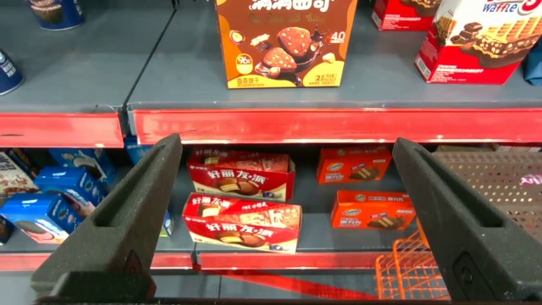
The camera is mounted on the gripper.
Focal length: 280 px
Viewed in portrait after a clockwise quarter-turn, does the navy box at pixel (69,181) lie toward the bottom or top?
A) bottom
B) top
B)

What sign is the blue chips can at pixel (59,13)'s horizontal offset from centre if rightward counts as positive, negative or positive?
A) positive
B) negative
B)

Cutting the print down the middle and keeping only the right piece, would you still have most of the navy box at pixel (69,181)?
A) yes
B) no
B)

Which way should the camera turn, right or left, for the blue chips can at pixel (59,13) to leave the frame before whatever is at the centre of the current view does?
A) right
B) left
A)

